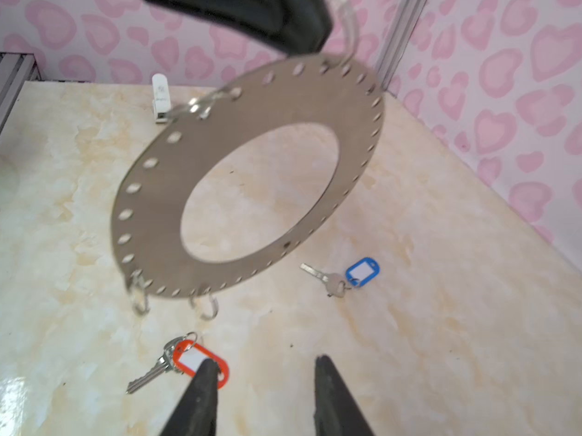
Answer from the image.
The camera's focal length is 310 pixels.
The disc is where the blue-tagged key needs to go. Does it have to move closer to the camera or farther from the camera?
Closer
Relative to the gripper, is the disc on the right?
Yes
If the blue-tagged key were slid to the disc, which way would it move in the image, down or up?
Up
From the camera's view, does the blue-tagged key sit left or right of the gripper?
Right
